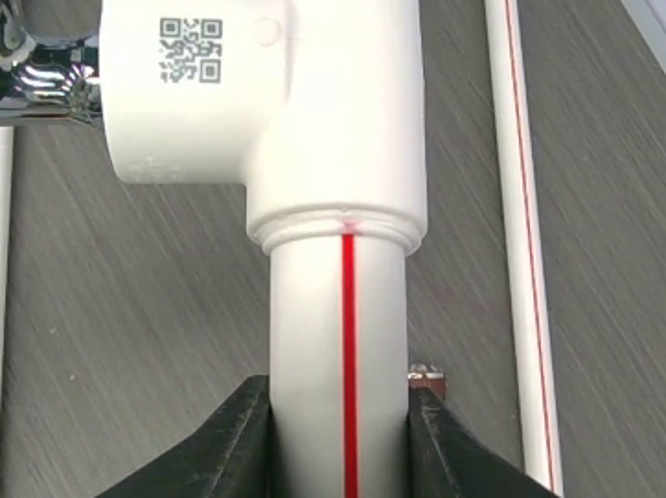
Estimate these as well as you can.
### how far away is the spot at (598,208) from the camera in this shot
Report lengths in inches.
22.4

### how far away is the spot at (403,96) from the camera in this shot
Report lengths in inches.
5.3

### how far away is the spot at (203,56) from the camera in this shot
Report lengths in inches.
4.9

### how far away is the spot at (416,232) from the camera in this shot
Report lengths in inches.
5.3

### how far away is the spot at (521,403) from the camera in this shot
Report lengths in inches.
19.9

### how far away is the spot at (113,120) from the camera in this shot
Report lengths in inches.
4.9

